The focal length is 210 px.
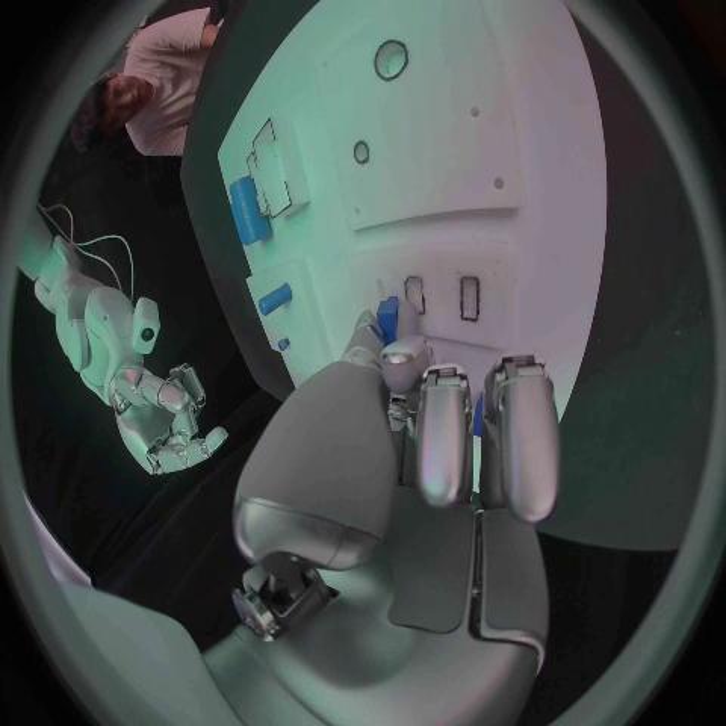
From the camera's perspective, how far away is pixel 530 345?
4.12 inches

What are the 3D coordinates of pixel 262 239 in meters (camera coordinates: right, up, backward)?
(-0.120, 0.115, -0.207)

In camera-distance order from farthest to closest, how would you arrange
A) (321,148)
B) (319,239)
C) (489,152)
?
(319,239) → (321,148) → (489,152)

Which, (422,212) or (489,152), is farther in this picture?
(422,212)

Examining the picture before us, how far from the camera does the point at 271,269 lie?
20.7 cm

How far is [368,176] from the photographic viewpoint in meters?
0.110

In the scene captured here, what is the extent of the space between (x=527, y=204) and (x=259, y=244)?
0.256 metres

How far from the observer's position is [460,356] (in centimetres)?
14.1

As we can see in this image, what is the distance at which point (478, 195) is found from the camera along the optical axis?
8.3 centimetres

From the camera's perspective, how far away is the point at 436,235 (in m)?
0.111

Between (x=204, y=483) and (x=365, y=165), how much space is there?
1.004 meters

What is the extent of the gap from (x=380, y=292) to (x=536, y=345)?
11.0 centimetres

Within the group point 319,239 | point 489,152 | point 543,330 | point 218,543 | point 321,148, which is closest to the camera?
point 489,152

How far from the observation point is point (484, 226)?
3.66 inches

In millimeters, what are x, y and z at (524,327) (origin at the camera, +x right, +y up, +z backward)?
(96, 18, -104)

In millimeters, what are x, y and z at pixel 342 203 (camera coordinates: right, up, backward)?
(-17, 95, -136)

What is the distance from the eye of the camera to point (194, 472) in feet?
2.297

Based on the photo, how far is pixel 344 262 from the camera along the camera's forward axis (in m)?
0.160

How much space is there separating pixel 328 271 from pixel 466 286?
11.5 cm

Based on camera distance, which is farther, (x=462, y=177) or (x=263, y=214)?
(x=263, y=214)

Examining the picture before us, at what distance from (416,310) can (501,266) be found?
0.058 metres

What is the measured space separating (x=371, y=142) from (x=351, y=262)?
2.82 inches

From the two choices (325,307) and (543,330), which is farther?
(325,307)
